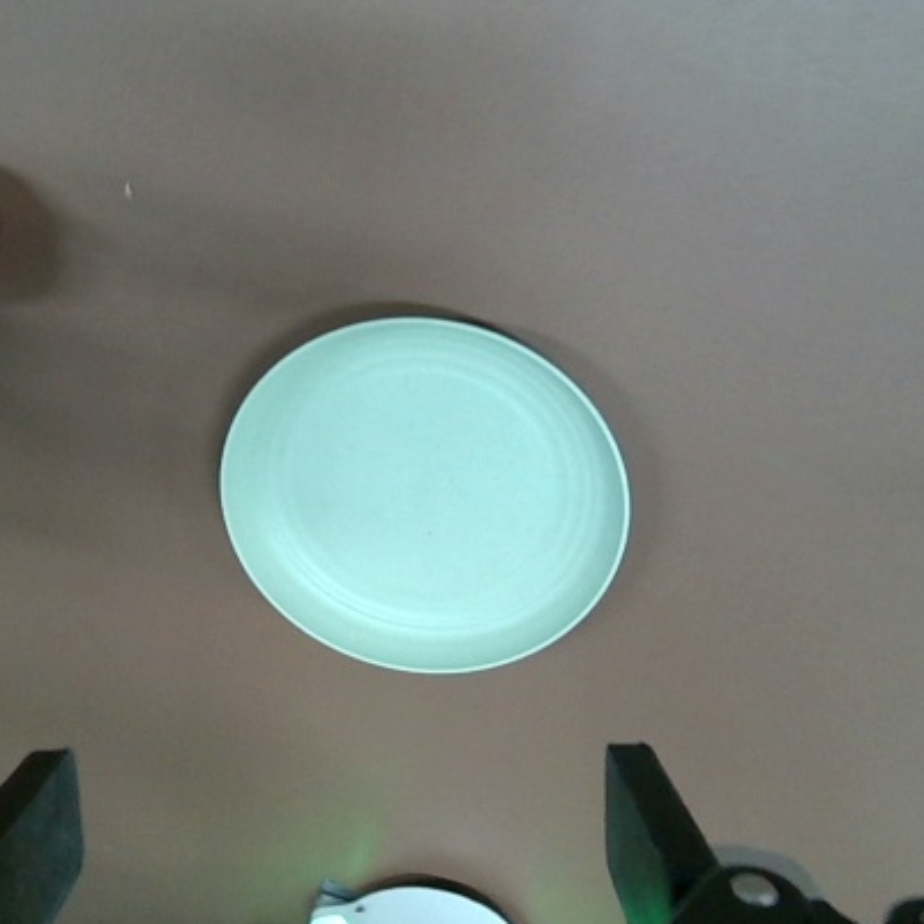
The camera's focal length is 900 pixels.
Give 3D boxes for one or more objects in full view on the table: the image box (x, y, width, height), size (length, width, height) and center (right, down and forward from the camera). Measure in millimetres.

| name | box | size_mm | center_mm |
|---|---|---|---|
| light green plate | [221, 318, 408, 355] | [216, 212, 25] | [-23, 22, 503] |

